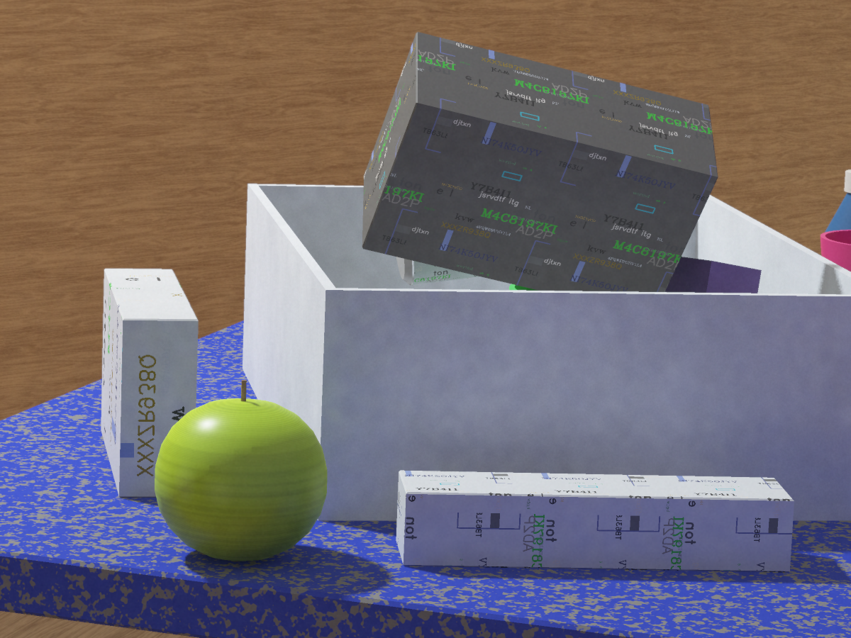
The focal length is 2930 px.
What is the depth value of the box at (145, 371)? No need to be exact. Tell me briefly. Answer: Roughly 5 ft.
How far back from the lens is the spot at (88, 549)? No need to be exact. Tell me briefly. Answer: 5 ft, roughly.
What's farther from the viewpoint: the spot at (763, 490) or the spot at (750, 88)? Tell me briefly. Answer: The spot at (750, 88), I'd say.
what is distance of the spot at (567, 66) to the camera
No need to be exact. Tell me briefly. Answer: 21 ft from the camera.
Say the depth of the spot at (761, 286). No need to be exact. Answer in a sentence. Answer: The depth is 6 ft.
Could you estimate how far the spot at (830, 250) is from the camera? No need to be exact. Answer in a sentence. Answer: The camera is 6 ft from the spot at (830, 250).
